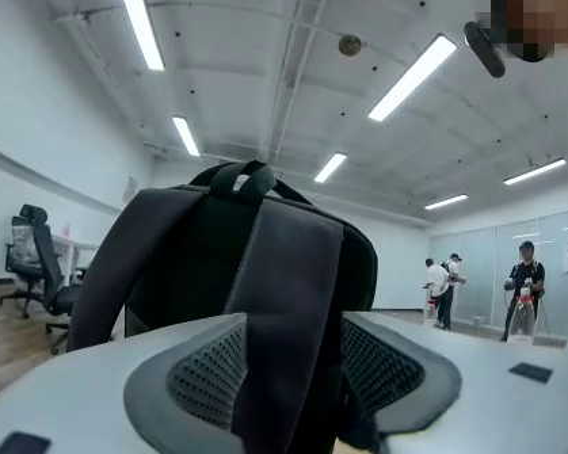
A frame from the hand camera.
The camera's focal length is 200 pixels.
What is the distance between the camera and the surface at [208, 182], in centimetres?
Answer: Depth: 25.9 centimetres.
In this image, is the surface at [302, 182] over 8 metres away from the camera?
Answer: no
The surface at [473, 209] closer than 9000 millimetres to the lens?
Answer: yes
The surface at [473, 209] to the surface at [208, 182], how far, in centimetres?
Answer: My estimate is 643.9 centimetres.
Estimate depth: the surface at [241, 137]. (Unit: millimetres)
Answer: 4054 millimetres or so.
